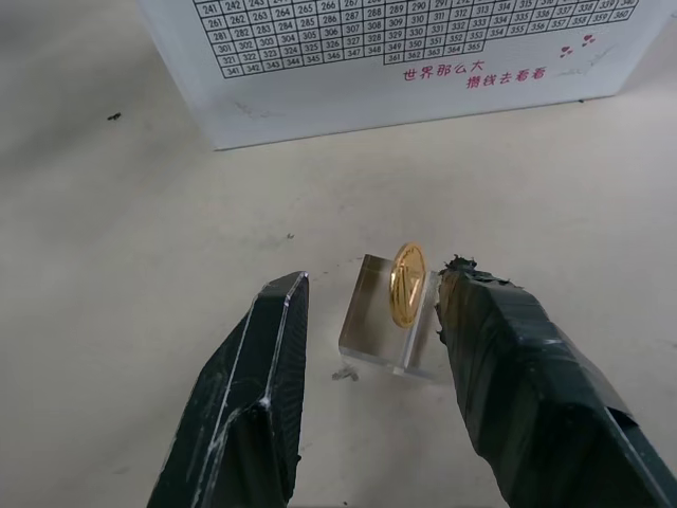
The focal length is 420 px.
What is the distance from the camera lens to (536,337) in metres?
0.067

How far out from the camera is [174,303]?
5.41 inches

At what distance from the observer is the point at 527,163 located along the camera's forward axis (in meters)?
0.155

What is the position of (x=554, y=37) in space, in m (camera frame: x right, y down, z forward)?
(0.072, -0.069, 0.136)

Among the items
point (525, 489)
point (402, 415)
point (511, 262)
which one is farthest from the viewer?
point (511, 262)

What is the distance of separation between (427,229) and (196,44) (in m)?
0.095

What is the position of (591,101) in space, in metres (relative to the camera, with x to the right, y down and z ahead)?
(0.101, -0.058, 0.162)

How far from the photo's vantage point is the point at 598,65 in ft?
0.477

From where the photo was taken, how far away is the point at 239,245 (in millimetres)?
147

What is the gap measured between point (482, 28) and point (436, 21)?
0.016m

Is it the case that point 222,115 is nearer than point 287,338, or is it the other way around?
point 287,338

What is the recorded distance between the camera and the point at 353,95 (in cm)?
15.1

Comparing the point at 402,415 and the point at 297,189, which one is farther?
the point at 297,189

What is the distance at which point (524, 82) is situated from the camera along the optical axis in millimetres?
150

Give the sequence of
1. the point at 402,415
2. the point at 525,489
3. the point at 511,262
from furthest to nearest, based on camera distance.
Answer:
the point at 511,262
the point at 402,415
the point at 525,489

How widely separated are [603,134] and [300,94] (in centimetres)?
11.5

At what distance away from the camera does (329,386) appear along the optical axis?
12.1 centimetres

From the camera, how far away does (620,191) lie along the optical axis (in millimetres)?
146

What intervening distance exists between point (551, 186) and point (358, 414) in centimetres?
10.4

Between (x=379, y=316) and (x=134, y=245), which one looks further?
(x=134, y=245)

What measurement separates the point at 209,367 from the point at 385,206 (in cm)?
9.8

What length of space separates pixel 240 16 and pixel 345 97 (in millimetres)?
45

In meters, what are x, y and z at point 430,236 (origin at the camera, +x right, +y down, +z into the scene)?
(0.032, -0.004, 0.143)
